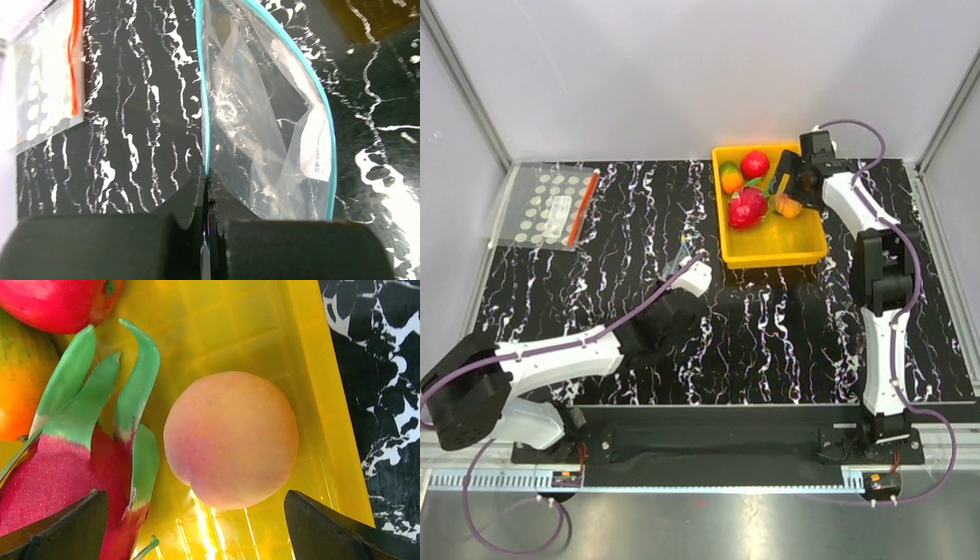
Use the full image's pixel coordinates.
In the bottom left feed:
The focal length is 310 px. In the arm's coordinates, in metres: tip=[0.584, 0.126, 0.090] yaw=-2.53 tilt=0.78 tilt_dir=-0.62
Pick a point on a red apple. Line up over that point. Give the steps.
Red apple: at (52, 290)
Where the gripper would land: (197, 496)
Error right in the picture ~ -0.081 m
Error up in the picture ~ 0.104 m
Picture right, in the arm's axes = (cos(yaw), sin(yaw)) = (cos(-2.53), sin(-2.53)) = (-0.819, -0.574)
Picture up, in the arm's axes = (-sin(yaw), cos(yaw)) = (0.574, -0.819)
Move = error right * picture right + error up * picture up = -0.081 * (-0.819, -0.574) + 0.104 * (0.574, -0.819) = (0.126, -0.039) m
Goal = tip + move = (0.584, 0.126) + (0.126, -0.039) = (0.710, 0.087) m
Length of the move = sqrt(0.126**2 + (-0.039)**2) = 0.132 m
Lined up before the move (within 0.02 m)? 0.132 >= 0.02, so no
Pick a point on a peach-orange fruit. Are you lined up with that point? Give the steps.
Peach-orange fruit: at (230, 440)
Where the gripper would land: (197, 496)
Error right in the picture ~ 0.016 m
Error up in the picture ~ 0.028 m
Picture right, in the arm's axes = (cos(yaw), sin(yaw)) = (cos(-2.53), sin(-2.53)) = (-0.819, -0.574)
Picture up, in the arm's axes = (-sin(yaw), cos(yaw)) = (0.574, -0.819)
Move = error right * picture right + error up * picture up = 0.016 * (-0.819, -0.574) + 0.028 * (0.574, -0.819) = (0.003, -0.032) m
Goal = tip + move = (0.584, 0.126) + (0.003, -0.032) = (0.587, 0.094) m
Length of the move = sqrt(0.003**2 + (-0.032)**2) = 0.032 m
Lined up (within 0.02 m)? 0.032 >= 0.02, so no
